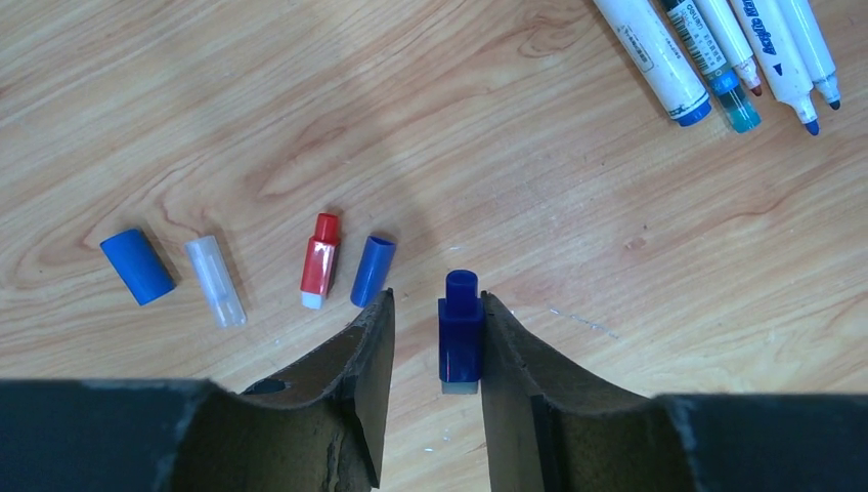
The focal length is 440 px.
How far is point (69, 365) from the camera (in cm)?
20.8
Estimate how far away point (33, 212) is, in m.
0.19
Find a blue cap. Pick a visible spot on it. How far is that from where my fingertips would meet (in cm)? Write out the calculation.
Where the fingertips would meet: pixel (437, 302), depth ≈ 14.9 cm
Blue cap: pixel (128, 250), depth ≈ 18.3 cm
Ahead = object depth - fingertip depth = 18.3 - 14.9 = 3.4 cm
Right of the fingertips ≈ -13.0 cm
Down from the fingertips ≈ -1.7 cm
Total distance = √(ahead² + right² + down²) = √(3.4² + (-13.0)² + (-1.7)²) = 13.5 cm
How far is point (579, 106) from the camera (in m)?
0.19
